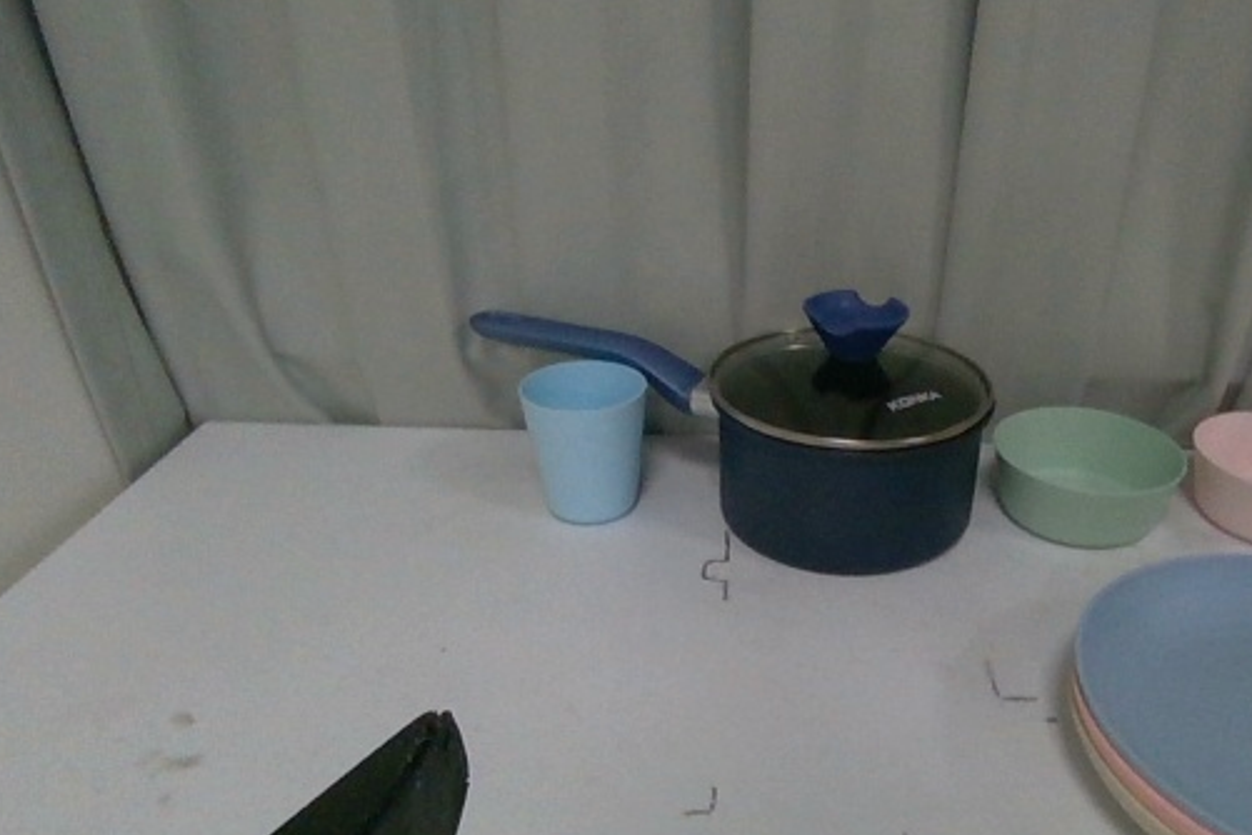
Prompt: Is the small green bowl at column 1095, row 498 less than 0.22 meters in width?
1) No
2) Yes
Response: 2

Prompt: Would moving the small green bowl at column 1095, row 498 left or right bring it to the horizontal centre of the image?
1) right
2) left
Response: 2

